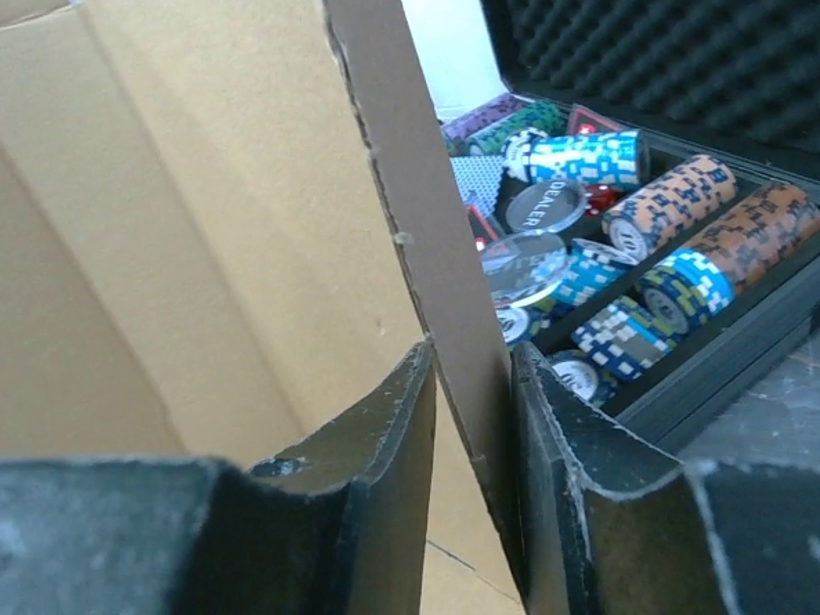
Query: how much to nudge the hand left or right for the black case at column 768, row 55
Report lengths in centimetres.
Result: 15.6 cm right
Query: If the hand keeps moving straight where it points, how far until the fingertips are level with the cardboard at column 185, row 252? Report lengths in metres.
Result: 0.096 m
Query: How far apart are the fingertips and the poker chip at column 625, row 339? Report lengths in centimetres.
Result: 13.4 cm
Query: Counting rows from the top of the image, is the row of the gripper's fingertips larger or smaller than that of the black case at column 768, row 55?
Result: larger
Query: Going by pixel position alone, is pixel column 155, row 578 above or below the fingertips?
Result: below
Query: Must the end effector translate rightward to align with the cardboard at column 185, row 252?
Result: no
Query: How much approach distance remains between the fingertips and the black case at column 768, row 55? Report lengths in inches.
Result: 8.4 in
